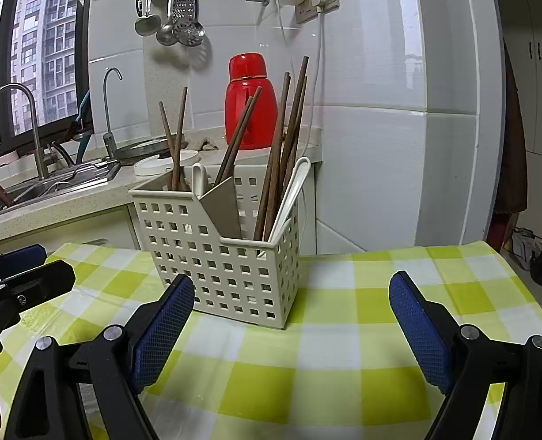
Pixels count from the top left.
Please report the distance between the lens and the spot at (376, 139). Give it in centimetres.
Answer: 44.8 cm
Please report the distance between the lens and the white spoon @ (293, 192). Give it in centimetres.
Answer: 24.4 cm
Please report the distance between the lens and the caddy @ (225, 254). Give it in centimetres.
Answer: 23.2 cm
